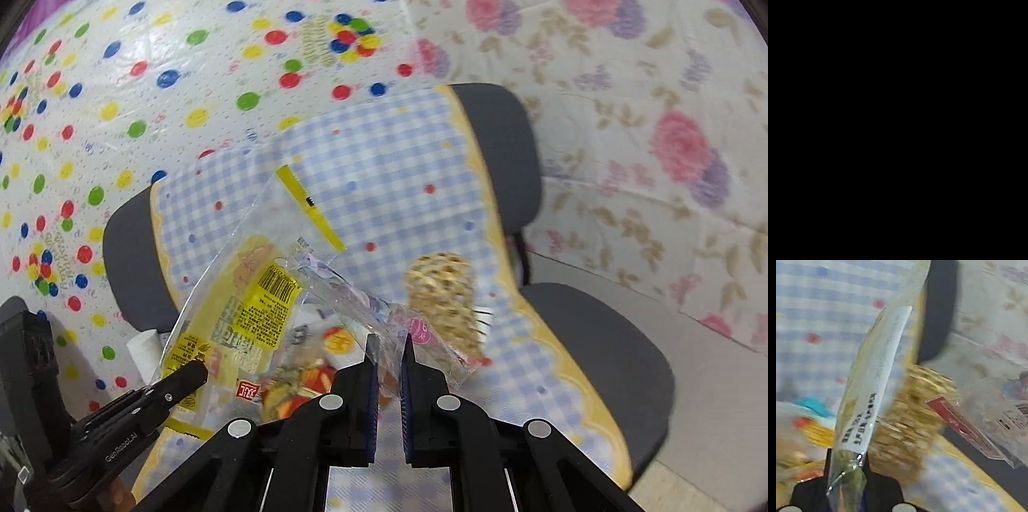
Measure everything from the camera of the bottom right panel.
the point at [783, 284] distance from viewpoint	14 in
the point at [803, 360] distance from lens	16 in
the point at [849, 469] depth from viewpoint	4 in
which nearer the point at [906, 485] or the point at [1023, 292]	the point at [906, 485]
